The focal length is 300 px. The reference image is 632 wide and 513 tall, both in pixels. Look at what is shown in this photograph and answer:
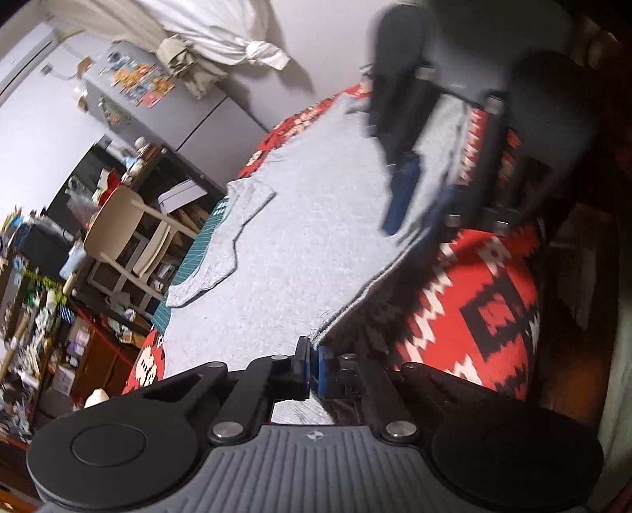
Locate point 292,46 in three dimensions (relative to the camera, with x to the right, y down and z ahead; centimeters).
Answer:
(-11.6, -113.1, 112.7)

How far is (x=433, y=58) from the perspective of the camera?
0.10 metres

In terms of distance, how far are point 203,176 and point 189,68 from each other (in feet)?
2.16

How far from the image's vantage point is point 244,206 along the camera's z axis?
0.45m

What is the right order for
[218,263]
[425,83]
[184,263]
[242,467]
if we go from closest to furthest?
[242,467]
[425,83]
[218,263]
[184,263]

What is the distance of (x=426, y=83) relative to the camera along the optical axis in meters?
0.11

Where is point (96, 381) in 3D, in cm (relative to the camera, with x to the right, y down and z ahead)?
(-134.8, 65.5, 134.5)

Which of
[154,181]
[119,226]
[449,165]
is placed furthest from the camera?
[154,181]

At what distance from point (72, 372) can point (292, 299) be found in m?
1.87

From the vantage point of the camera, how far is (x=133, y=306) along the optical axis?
5.433 ft

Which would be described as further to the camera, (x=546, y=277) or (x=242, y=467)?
(x=546, y=277)

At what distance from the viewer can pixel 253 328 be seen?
10.85 inches

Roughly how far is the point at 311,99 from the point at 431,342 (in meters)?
1.65

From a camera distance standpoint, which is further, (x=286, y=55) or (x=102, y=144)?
(x=102, y=144)

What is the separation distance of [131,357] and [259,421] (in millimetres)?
1838

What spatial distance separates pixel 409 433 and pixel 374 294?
148 millimetres

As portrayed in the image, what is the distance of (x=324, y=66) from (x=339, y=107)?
1.05 metres

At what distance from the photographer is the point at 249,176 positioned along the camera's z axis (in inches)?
22.69

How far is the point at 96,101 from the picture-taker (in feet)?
3.86

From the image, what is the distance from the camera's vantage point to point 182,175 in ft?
5.12

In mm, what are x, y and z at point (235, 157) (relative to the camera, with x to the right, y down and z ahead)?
(-491, -719, 1650)

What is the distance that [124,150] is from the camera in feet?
5.26

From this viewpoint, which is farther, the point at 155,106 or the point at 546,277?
the point at 155,106
